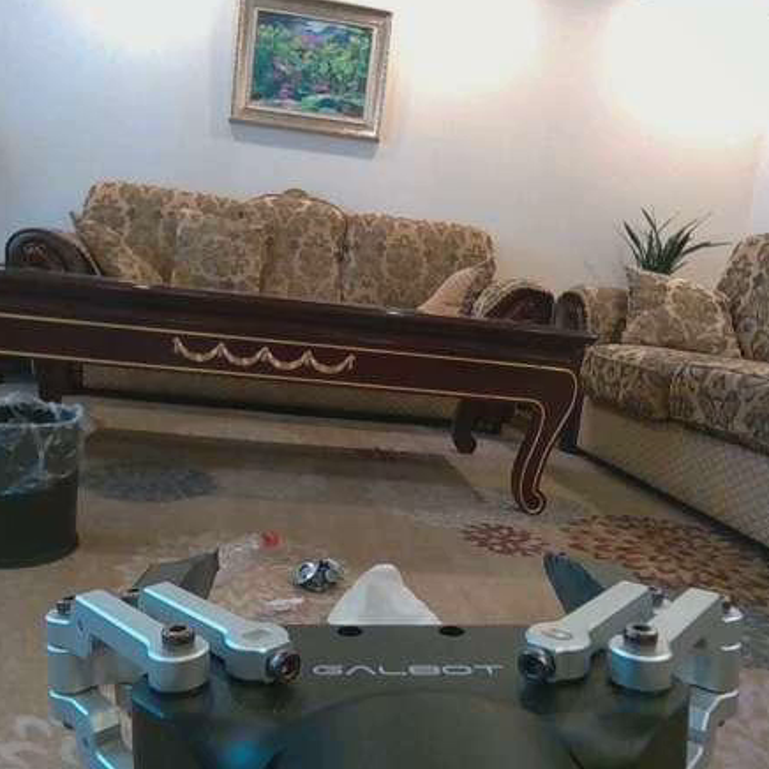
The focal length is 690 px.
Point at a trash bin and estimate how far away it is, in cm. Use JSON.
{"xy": [11, 450], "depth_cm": 118.5}
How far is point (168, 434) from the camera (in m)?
2.37
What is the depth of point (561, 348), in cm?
181.9
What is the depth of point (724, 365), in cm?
186.3
